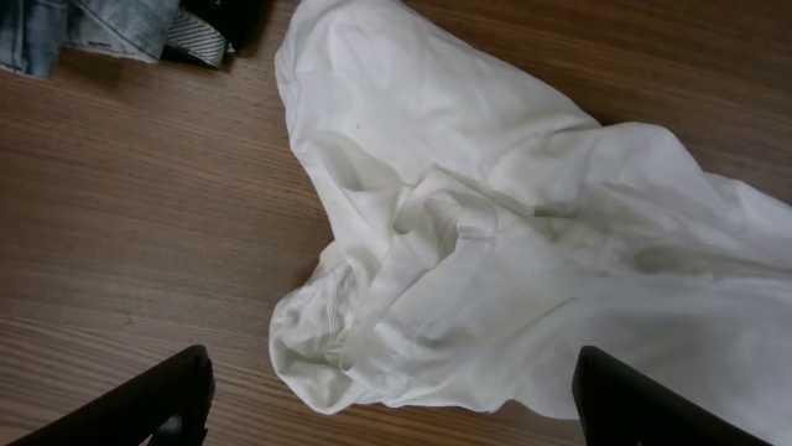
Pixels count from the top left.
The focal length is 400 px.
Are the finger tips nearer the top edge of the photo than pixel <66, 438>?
Yes.

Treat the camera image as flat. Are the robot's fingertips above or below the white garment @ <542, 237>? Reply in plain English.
In the camera image, the robot's fingertips are below the white garment @ <542, 237>.

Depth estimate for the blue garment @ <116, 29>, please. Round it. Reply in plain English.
The camera sees the blue garment @ <116, 29> at a depth of 18 centimetres.

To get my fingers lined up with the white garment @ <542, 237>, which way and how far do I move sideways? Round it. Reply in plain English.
The lateral move that lines the hand up with the white garment @ <542, 237> is 8 centimetres right.

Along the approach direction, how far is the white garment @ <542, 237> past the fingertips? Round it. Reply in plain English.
Looking down the gripper's axis, the fingertips are behind the white garment @ <542, 237> by 13 centimetres.

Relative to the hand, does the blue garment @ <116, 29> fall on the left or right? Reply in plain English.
Compared with the jaws, the blue garment @ <116, 29> is off to the left.

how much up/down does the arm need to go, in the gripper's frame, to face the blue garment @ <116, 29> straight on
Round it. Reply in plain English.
On the wrist cam picture, the blue garment @ <116, 29> is away from where the fingers aim, vertically, by 7 centimetres up.

